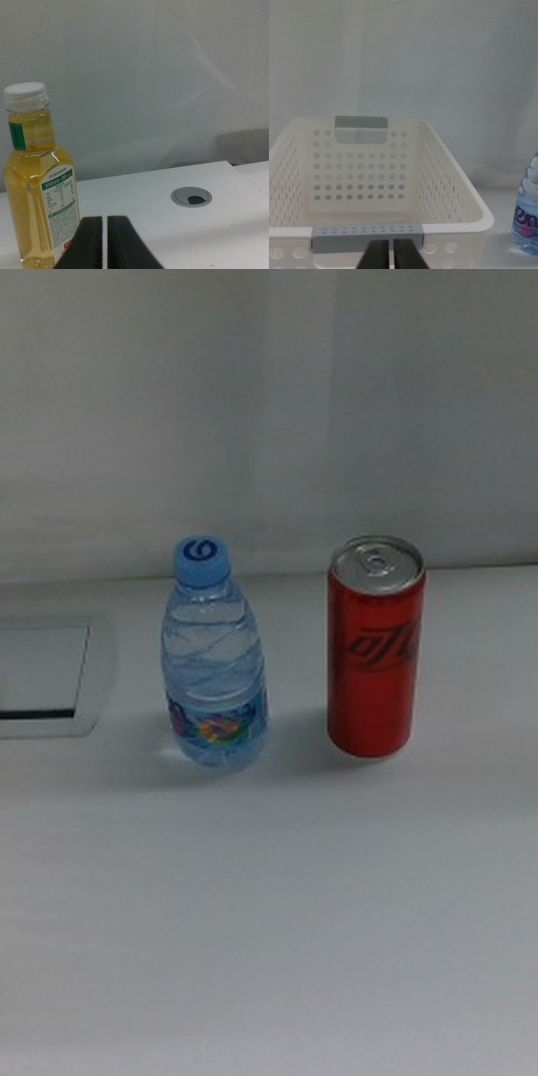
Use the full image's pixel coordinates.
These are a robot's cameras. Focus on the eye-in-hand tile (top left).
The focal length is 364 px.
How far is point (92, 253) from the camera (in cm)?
9.1
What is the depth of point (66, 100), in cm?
57.1
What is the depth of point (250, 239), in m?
0.417
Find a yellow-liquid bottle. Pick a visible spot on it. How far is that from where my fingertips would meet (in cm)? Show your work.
Where the fingertips would meet: at (110, 245), depth ≈ 11.9 cm
Yellow-liquid bottle: at (40, 190), depth ≈ 33.8 cm
Forward = object depth - fingertip depth = 33.8 - 11.9 = 21.9 cm
Right of the fingertips ≈ -5.2 cm
Down from the fingertips ≈ 0.8 cm
Distance = √(forward² + right² + down²) = √(21.9² + (-5.2)² + 0.8²) = 22.5 cm
